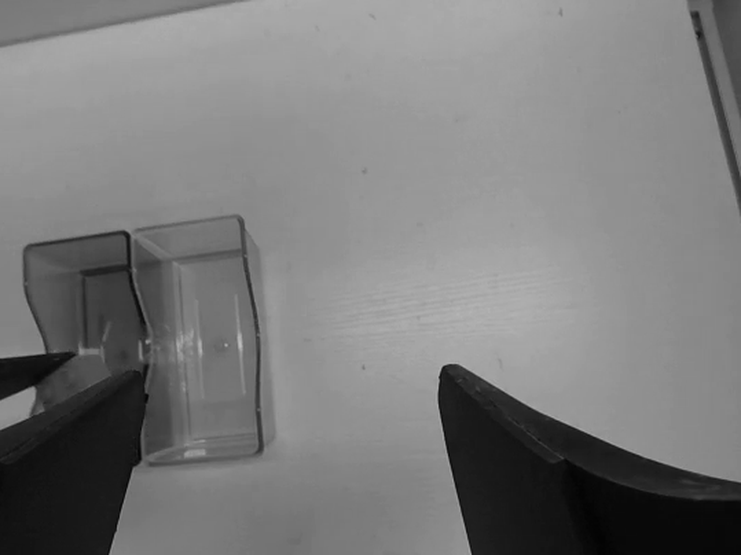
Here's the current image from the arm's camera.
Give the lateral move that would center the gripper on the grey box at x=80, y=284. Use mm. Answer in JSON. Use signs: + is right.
{"right_mm": -180}
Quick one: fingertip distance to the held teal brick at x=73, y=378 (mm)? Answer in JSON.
{"value_mm": 168}
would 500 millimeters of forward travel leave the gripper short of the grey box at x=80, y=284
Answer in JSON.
{"value": false}
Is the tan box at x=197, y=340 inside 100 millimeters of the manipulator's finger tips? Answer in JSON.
{"value": false}
